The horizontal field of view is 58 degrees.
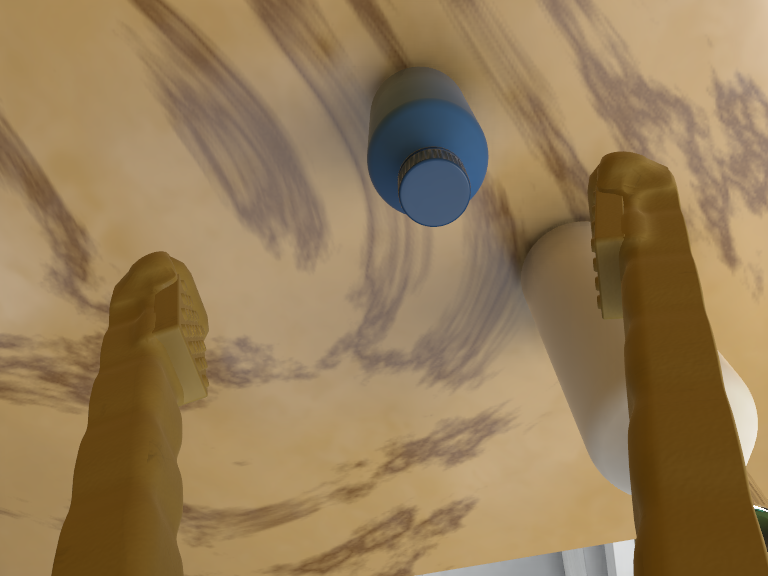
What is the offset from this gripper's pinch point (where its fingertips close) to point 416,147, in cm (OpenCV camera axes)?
(1.2, -4.8, 11.2)

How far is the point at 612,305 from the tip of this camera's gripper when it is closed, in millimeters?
59

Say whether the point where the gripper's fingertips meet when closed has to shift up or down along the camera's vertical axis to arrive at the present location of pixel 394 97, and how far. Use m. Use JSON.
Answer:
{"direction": "up", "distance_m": 0.078}

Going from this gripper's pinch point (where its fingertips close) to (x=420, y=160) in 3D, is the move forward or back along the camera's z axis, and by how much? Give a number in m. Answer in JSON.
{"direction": "forward", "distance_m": 0.089}

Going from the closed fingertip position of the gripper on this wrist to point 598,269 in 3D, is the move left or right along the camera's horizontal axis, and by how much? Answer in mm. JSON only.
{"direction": "right", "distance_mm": 40}

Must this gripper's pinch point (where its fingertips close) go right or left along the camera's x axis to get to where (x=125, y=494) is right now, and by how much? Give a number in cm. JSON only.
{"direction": "left", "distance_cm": 3.7}

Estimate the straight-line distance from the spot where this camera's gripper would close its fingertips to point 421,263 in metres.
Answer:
0.260

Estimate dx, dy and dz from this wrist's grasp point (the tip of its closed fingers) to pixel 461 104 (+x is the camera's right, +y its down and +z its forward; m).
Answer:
(0.033, -0.071, 0.134)

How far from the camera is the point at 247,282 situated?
43.8cm

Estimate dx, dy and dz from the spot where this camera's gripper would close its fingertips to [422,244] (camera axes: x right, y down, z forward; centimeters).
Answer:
(2.2, -1.7, 25.3)

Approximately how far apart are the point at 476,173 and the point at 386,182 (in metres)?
0.039

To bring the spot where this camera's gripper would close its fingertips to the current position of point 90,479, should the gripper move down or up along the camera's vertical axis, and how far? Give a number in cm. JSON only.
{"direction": "down", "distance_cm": 3.8}

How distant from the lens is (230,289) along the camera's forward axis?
0.440 metres

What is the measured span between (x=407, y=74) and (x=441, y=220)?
121 mm

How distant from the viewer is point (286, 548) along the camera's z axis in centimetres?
53.8

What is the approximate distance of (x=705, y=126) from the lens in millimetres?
395

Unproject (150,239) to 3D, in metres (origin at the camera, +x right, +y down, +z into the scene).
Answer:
(-0.142, -0.030, 0.425)

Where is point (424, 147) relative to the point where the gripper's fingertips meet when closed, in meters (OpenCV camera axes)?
(0.015, -0.047, 0.110)

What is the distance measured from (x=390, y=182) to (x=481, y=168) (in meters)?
0.040

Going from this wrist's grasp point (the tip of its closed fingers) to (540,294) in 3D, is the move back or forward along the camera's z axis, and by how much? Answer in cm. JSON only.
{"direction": "forward", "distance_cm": 21.0}
